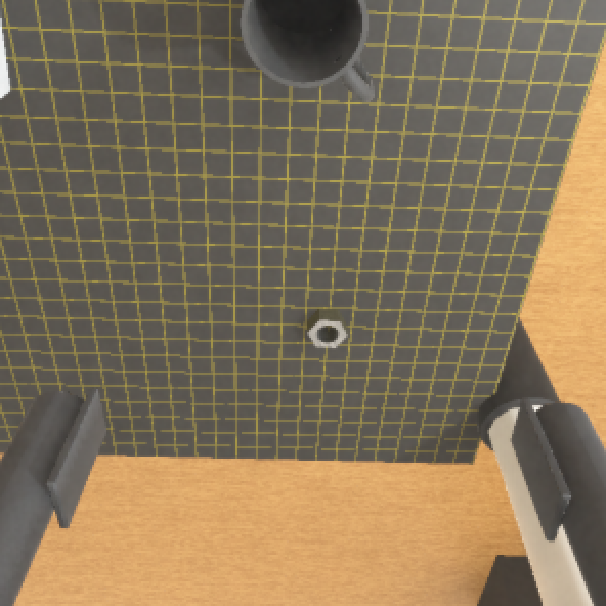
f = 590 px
Along the camera's viewing axis, the mug at (308,17) is 379 millimeters out.
In the real scene, the spot at (488,121) and the nut at (326,336) are separated by 243 millimeters, point to point.
From the lens, the spot at (25,44) is about 393 millimeters away.
